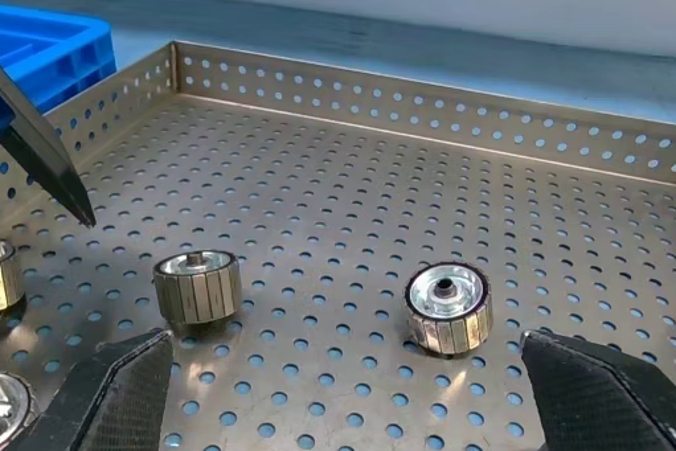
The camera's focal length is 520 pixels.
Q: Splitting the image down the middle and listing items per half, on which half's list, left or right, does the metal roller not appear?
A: Right.
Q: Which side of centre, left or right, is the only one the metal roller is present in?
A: Left.
